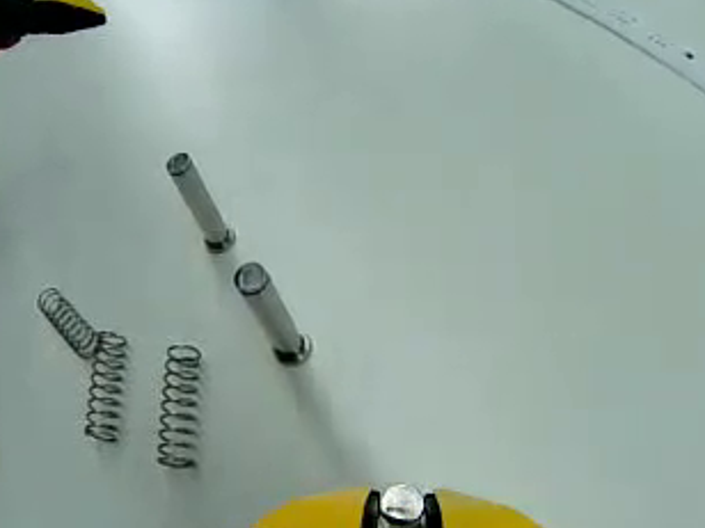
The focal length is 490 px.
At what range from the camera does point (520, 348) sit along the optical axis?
19.6cm

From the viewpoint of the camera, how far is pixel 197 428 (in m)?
0.193

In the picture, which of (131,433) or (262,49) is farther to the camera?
(262,49)

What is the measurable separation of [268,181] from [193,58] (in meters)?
0.186

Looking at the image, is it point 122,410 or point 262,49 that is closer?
point 122,410

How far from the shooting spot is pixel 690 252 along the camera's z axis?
20.9cm

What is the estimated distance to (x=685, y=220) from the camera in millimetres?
220

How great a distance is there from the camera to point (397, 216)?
245 millimetres

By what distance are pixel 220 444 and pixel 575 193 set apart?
215mm

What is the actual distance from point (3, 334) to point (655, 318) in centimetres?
35.3

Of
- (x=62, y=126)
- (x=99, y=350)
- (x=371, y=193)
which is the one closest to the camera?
(x=99, y=350)

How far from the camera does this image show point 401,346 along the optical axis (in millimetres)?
204

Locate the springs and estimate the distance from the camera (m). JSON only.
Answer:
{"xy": [106, 385], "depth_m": 0.210}

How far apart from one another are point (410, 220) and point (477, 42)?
0.607 feet

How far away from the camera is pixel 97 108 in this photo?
354mm

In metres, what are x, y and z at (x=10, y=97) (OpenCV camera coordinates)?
(-0.379, -0.180, 0.414)

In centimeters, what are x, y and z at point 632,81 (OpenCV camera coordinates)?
(20.1, -13.4, 29.2)

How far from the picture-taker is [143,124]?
0.325 meters
